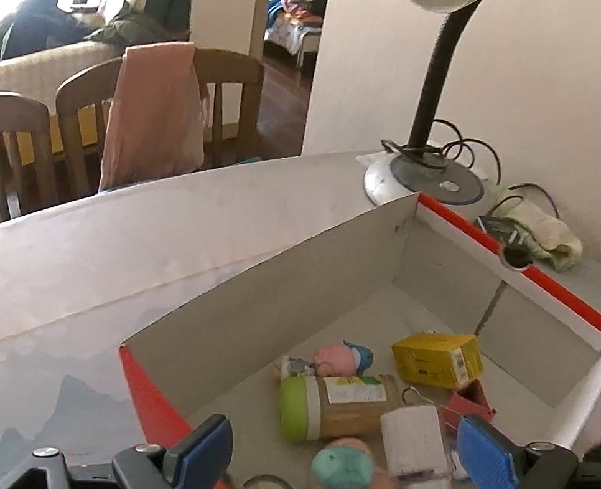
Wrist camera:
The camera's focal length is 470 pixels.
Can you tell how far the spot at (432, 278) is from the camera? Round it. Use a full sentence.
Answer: The photo places the spot at (432, 278) at a depth of 41 cm.
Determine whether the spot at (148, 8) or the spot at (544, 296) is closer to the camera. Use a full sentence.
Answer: Between the spot at (148, 8) and the spot at (544, 296), the one closer to the camera is the spot at (544, 296).
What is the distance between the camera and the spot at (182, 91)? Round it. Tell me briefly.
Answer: The depth at the spot at (182, 91) is 93 cm.
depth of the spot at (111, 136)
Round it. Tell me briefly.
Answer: The spot at (111, 136) sits 91 cm from the camera.
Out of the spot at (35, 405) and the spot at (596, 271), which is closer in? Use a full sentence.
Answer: In the depth comparison of the spot at (35, 405) and the spot at (596, 271), the closer one is the spot at (35, 405).
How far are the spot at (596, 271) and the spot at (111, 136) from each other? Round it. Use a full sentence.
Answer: In the real scene, the spot at (596, 271) and the spot at (111, 136) are separated by 91 cm, point to point.
